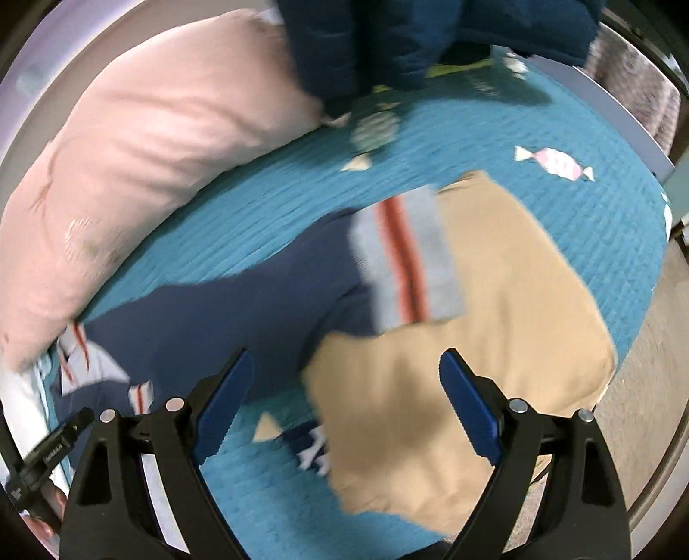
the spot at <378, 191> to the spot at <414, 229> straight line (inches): 6.7
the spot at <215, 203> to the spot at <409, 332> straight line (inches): 13.0
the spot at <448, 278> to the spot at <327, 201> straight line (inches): 8.2
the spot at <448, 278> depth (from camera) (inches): 5.9
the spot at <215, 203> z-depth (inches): 13.7
